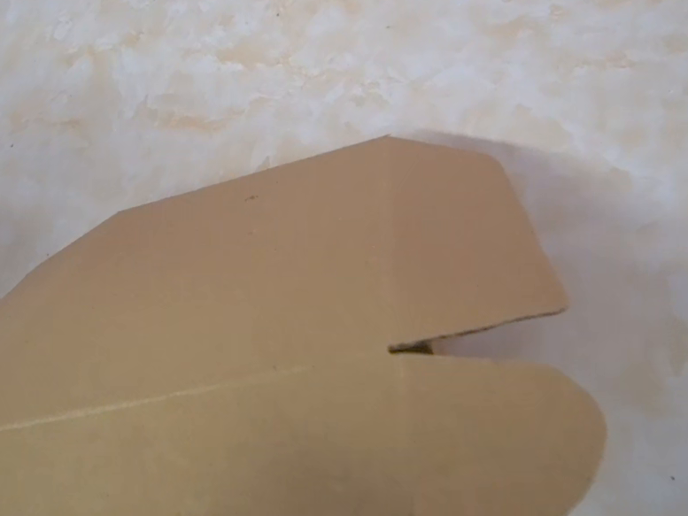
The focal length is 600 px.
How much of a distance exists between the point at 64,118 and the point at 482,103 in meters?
0.287

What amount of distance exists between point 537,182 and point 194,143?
20.4 cm

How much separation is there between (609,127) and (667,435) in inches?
5.41

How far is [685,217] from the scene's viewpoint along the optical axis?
27.8cm

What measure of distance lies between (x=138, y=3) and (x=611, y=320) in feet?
1.242

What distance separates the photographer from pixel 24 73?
17.29 inches

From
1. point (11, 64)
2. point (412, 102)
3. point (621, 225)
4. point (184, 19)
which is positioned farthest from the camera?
point (11, 64)

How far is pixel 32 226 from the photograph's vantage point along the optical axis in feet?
1.246

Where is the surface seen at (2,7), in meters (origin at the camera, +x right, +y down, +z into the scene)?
(-0.291, -0.199, 0.480)

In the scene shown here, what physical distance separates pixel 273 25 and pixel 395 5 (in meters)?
0.081

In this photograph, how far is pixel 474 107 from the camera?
0.326 metres

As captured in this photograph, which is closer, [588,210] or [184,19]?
[588,210]

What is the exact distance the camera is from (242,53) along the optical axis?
1.269 ft

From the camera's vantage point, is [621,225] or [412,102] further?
[412,102]

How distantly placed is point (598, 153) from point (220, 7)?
0.264 metres

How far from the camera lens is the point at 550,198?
296 millimetres

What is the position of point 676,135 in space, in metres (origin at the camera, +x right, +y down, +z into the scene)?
(0.156, -0.054, 0.293)

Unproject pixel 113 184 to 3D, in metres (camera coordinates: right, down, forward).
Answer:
(-0.150, -0.044, 0.375)

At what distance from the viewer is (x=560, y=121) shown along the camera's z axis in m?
0.310

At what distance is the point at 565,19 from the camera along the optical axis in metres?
0.331

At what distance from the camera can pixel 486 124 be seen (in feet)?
1.052

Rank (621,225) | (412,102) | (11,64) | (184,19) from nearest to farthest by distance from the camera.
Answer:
(621,225) < (412,102) < (184,19) < (11,64)

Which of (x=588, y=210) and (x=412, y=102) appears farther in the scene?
(x=412, y=102)
